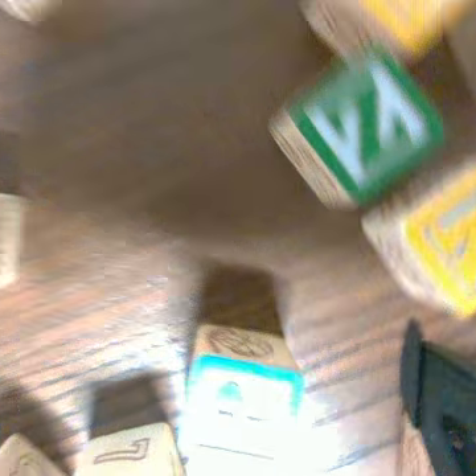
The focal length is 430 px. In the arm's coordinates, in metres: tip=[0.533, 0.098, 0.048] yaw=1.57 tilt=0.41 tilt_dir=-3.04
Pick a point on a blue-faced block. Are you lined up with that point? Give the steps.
Blue-faced block: at (243, 389)
Where the gripper would land: (188, 360)
Gap right in the picture ≈ 0.015 m
Gap up in the picture ≈ -0.007 m
Picture right, in the arm's axes = (cos(yaw), sin(yaw)) = (cos(1.57), sin(1.57)) = (0.001, 1.000)
Picture up, in the arm's axes = (-sin(yaw), cos(yaw)) = (-1.000, 0.001)
Move = gap right × picture right + gap up × picture up = 0.015 × (0.001, 1.000) + (-0.007) × (-1.000, 0.001) = (0.007, 0.015) m
New position = tip + move = (0.533, 0.098) + (0.007, 0.015) = (0.540, 0.113) m
Distance to move = √(0.007² + 0.015²) = 0.017 m
Lined up (within 0.02 m)? 0.017 < 0.02, so yes
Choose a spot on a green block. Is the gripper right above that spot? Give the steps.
Green block: at (357, 126)
Where the gripper would land: (188, 360)
Gap right in the picture ≈ 0.043 m
Gap up in the picture ≈ 0.063 m
Picture right, in the arm's axes = (cos(yaw), sin(yaw)) = (cos(1.57), sin(1.57)) = (0.001, 1.000)
Picture up, in the arm's axes = (-sin(yaw), cos(yaw)) = (-1.000, 0.001)
Move = gap right × picture right + gap up × picture up = 0.043 × (0.001, 1.000) + 0.063 × (-1.000, 0.001) = (-0.063, 0.043) m
New position = tip + move = (0.533, 0.098) + (-0.063, 0.043) = (0.470, 0.141) m
Distance to move = √((-0.063)² + 0.043²) = 0.076 m
Lined up (within 0.02 m)? 0.076 ≥ 0.02, so no
